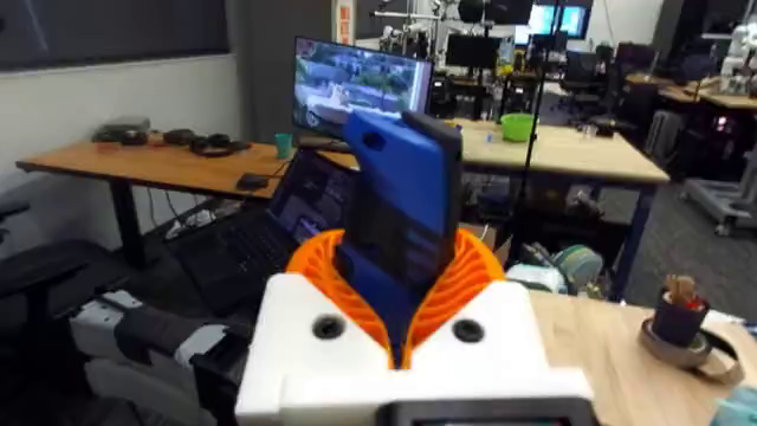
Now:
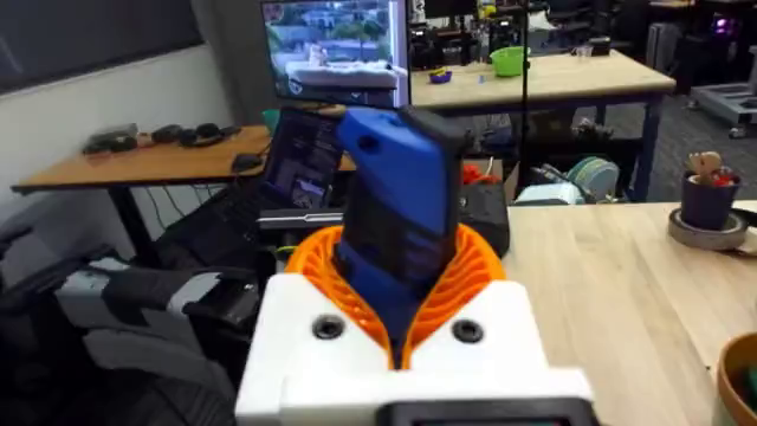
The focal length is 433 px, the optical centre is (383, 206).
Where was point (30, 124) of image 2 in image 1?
[47, 104]
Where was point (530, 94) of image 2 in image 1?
[532, 164]
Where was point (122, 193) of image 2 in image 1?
[122, 189]
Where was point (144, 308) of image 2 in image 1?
[152, 349]
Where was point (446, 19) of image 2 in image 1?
[465, 69]
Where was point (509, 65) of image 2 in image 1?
[517, 130]
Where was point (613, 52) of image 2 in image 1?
[616, 136]
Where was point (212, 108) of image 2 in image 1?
[226, 120]
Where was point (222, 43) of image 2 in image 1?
[248, 57]
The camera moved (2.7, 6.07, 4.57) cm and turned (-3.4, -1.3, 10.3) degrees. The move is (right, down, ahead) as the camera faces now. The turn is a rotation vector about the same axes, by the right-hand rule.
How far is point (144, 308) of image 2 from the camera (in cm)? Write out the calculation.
In image 1: (152, 349)
Lens distortion: small
Without the rotation = (152, 349) rotated by (3.4, 1.3, -10.3) degrees = (195, 356)
Disparity in x = 195 - 144 = 51 px
Pixels from centre = 195 - 383 = -188 px
Depth = (focal length * move right - pixels from centre * move ahead) / disparity = (433 * 2.7 - (-188) * 4.57) / 51 = (1169.1 - (-859.16)) / 51 = 2028.26 / 51 = 39.8 cm
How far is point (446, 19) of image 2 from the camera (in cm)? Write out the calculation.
In image 1: (465, 69)
Lens distortion: small
Without the rotation = (465, 69) rotated by (3.4, 1.3, -10.3) degrees = (448, 26)
Disparity in y = 26 - 19 = 7 px, too small to triangulate
Estimated depth ≈ 493.6 cm
